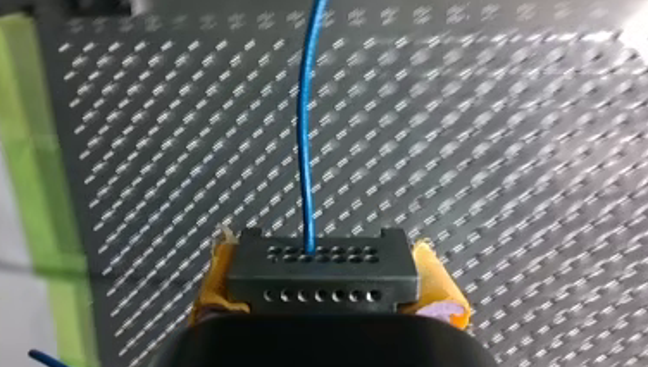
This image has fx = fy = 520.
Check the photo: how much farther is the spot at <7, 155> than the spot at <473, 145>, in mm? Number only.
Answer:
68
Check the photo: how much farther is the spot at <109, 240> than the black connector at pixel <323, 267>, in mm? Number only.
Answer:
301
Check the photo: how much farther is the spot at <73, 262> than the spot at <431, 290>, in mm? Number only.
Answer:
311
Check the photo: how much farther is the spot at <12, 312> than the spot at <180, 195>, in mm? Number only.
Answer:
72
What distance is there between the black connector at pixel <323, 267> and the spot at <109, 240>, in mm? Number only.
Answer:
348
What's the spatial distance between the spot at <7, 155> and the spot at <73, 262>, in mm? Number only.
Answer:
100
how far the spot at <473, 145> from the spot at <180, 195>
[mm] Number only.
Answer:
215
